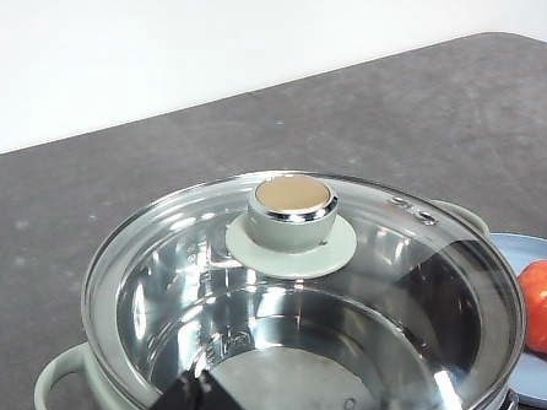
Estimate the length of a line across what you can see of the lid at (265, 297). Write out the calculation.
Real size ≈ 23.3 cm
Edges: (98, 250), (511, 366)
Size in the image = √((511 − 98)² + (366 − 250)²) = 429 px
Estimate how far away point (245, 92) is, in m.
0.89
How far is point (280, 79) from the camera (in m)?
0.91
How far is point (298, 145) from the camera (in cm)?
73.5
